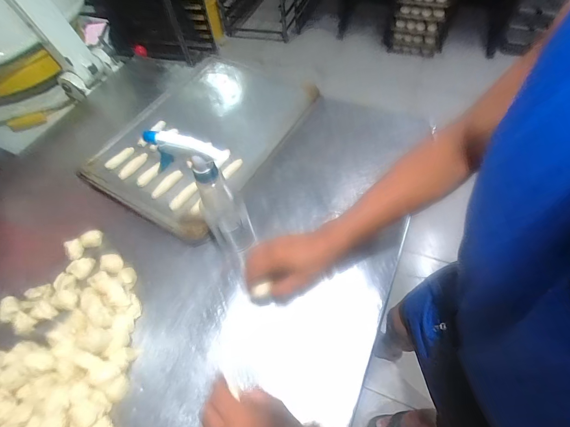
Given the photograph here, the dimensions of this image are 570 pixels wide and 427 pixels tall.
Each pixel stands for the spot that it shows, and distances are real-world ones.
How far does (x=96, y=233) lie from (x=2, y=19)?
0.544 metres

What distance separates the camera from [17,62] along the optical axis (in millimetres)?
733

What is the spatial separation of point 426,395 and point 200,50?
2.248 meters

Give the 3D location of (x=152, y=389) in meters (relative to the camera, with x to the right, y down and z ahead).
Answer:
(-0.185, 0.247, 0.420)

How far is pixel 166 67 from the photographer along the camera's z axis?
31.50 inches

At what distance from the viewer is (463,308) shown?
354 millimetres

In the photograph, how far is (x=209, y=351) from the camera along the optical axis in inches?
17.21

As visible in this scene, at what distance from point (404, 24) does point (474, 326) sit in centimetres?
212.7

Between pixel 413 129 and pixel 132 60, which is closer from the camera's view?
pixel 413 129

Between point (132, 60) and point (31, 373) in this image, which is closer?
point (31, 373)

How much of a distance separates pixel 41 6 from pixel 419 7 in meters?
1.960

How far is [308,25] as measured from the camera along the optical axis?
225.7 cm

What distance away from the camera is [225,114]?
0.694 metres

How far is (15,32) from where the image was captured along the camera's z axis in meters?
0.674

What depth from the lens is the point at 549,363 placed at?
0.208m

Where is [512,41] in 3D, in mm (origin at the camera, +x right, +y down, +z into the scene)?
(1389, -1048, 1835)

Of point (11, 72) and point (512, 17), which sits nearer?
point (11, 72)

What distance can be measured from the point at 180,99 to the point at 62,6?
36.2 cm

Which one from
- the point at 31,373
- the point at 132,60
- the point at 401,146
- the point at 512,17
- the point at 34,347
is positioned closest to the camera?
the point at 31,373

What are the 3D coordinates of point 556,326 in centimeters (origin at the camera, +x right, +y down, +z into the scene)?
(18.3, 7.6, 20.3)

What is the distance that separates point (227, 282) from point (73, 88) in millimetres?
664

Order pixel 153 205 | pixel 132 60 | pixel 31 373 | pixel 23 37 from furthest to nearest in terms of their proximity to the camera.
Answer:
1. pixel 132 60
2. pixel 23 37
3. pixel 153 205
4. pixel 31 373

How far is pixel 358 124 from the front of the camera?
2.162 feet
